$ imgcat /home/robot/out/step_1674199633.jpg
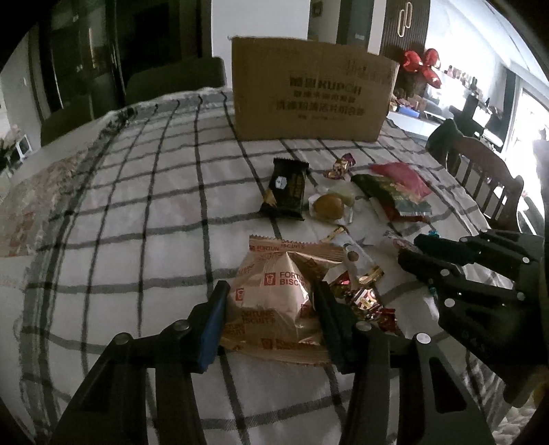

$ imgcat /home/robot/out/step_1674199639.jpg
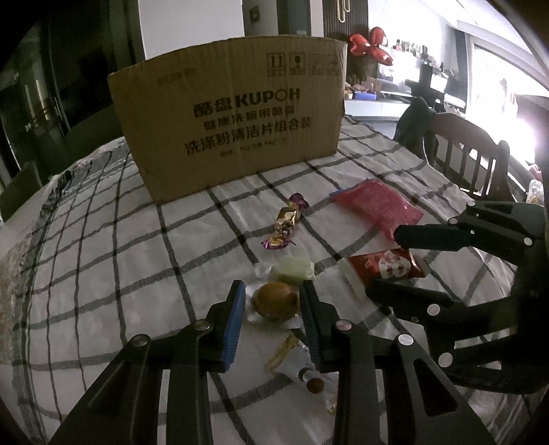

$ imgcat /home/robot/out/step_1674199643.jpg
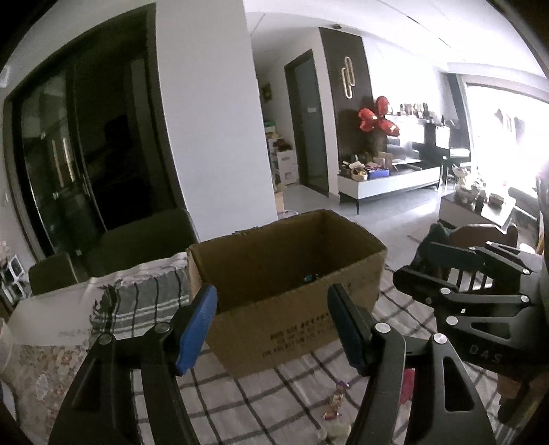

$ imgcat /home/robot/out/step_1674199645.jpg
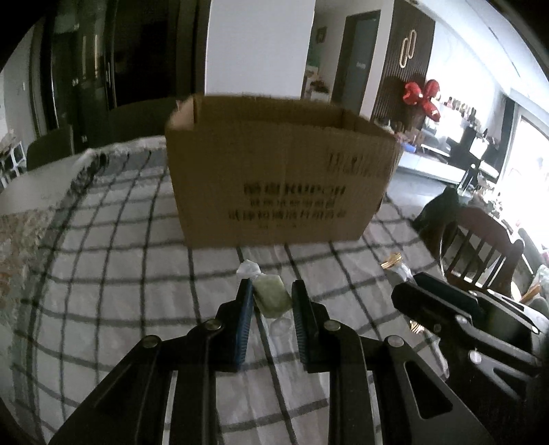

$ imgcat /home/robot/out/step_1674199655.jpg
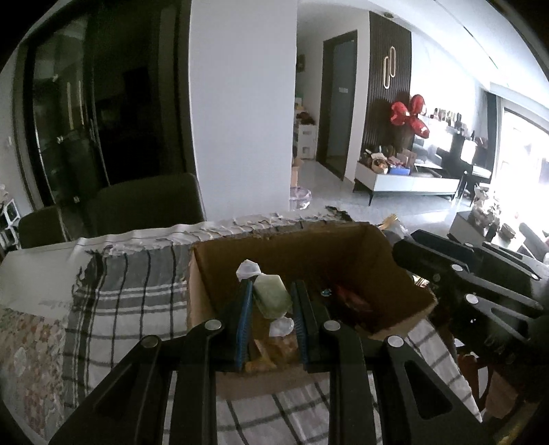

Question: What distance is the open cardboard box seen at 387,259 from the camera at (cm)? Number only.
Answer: 24

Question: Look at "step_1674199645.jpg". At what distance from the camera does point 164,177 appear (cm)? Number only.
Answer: 35

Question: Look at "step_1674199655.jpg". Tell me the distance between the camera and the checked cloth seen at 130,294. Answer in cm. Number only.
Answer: 33

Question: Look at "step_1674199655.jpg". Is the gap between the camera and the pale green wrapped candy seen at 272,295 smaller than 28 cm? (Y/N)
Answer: Y.

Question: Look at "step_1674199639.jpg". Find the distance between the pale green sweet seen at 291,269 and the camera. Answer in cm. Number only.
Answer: 14

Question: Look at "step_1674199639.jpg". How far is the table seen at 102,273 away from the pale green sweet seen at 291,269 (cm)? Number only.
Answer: 17

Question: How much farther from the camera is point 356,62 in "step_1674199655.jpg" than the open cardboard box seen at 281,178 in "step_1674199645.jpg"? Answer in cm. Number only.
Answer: 152

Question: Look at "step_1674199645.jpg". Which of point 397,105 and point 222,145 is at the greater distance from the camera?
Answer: point 397,105

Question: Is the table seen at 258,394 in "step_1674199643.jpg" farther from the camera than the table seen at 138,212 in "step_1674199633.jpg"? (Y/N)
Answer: Y.

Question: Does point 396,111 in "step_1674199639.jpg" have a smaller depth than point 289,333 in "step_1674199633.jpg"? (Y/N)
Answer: N.

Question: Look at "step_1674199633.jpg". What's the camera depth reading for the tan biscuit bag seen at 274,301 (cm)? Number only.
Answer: 9

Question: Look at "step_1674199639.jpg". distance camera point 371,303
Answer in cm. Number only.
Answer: 13

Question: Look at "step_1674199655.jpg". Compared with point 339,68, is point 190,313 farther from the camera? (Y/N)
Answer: N.

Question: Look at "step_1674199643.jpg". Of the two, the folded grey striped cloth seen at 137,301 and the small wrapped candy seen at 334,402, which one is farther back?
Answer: folded grey striped cloth

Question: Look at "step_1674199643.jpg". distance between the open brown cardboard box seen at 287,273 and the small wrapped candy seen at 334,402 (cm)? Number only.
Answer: 23

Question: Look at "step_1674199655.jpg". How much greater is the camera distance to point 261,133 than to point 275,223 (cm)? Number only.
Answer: 61

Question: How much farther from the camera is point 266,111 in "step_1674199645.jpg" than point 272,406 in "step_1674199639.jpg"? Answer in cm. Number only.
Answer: 17

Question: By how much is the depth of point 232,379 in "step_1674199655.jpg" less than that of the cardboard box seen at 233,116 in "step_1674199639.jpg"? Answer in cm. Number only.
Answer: 5

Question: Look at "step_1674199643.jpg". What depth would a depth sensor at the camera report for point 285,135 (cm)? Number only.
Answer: 350

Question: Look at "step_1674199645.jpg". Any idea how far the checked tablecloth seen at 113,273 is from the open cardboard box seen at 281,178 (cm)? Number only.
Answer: 22

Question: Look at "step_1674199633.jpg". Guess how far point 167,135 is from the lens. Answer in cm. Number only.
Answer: 30

